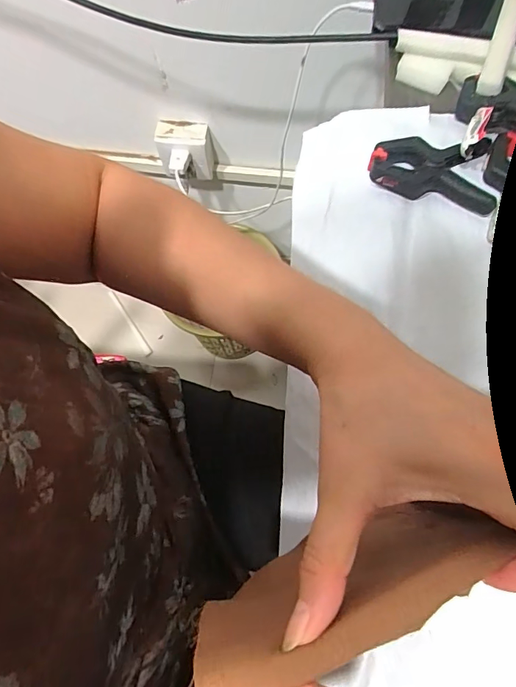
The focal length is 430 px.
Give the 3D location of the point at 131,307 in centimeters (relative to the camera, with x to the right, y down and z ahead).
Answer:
(-33.9, -9.6, 114.9)

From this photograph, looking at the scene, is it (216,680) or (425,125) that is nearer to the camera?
(216,680)

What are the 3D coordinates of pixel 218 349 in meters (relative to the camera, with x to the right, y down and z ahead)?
(-0.093, 0.013, 1.005)

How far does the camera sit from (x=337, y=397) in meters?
0.193

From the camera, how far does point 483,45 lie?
0.395 m

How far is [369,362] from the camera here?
19.9 cm

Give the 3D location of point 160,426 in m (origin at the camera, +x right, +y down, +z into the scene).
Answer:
(-0.090, 0.077, 0.395)

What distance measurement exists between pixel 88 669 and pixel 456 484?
0.174 meters

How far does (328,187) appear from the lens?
0.405 m

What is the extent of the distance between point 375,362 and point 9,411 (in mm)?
155

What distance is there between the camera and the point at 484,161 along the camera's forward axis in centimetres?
38.9

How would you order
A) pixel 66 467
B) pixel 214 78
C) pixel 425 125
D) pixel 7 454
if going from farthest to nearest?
pixel 214 78, pixel 425 125, pixel 66 467, pixel 7 454

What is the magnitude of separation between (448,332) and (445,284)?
0.131ft

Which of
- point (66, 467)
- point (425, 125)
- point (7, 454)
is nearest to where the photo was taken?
point (7, 454)

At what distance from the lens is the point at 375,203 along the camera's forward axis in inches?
15.16

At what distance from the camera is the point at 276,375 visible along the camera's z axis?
106.9 centimetres

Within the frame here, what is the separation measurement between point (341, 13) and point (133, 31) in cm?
28.6

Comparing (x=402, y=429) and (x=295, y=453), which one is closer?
(x=402, y=429)

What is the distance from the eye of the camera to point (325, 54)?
0.546 metres

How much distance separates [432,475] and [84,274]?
0.884 ft

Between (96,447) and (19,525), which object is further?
(96,447)

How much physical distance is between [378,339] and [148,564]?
197mm

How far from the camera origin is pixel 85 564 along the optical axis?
18.5cm
